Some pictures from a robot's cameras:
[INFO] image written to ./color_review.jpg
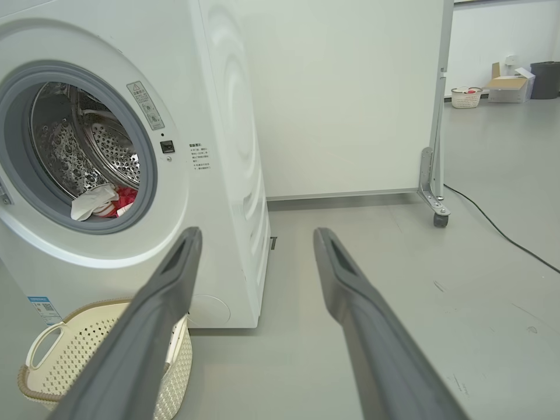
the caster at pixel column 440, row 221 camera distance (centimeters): 92
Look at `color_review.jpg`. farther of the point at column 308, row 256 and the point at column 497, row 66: point at column 497, row 66
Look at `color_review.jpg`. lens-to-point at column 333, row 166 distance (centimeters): 101
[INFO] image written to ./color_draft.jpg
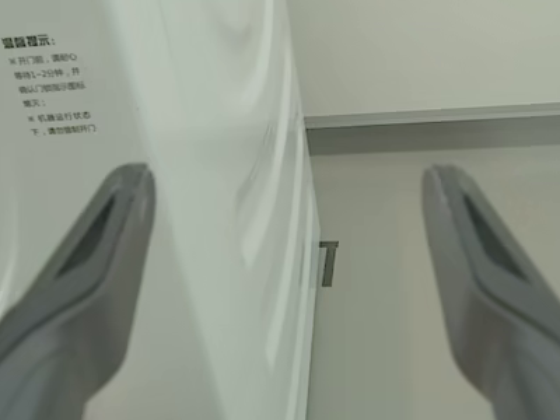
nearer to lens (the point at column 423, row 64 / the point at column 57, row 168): point at column 57, row 168
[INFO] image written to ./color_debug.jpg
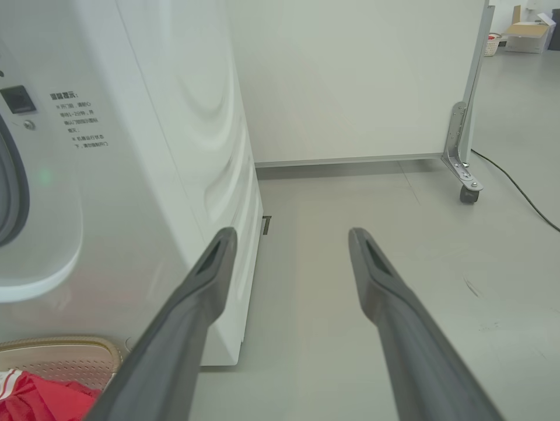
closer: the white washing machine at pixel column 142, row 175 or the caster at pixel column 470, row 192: white washing machine
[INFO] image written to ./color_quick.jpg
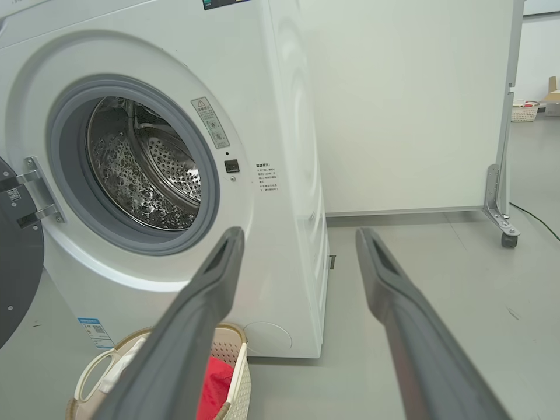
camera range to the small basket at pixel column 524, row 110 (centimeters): 213
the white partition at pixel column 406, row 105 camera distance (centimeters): 83
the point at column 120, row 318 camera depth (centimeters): 60
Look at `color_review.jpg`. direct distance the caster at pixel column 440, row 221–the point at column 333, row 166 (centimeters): 36
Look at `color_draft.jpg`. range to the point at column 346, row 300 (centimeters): 72
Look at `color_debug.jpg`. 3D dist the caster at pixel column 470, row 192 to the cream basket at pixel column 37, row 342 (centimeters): 87
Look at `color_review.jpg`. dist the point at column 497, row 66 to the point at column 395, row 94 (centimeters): 238
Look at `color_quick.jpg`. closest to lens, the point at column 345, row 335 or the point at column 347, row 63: point at column 345, row 335
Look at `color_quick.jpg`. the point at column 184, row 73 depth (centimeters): 38
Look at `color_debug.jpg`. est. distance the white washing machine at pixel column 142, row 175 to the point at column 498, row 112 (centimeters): 141
